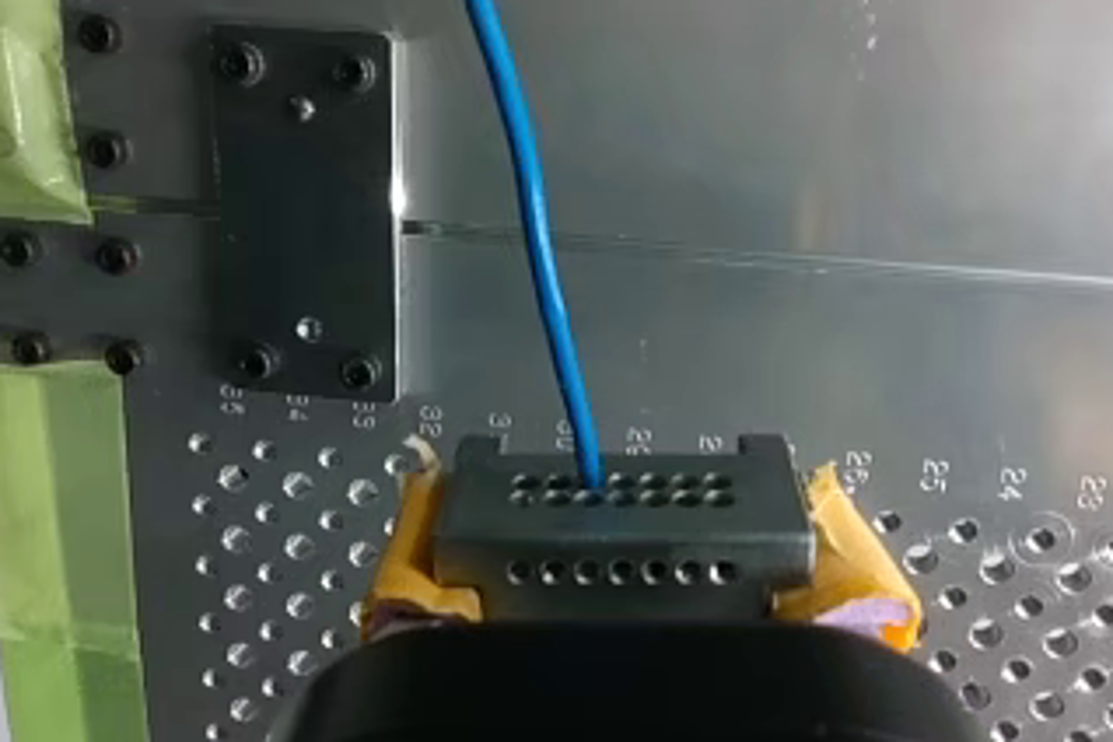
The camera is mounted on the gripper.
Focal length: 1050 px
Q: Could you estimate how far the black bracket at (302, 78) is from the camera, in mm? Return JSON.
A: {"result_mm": 273}
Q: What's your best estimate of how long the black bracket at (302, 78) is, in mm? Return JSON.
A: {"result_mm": 98}
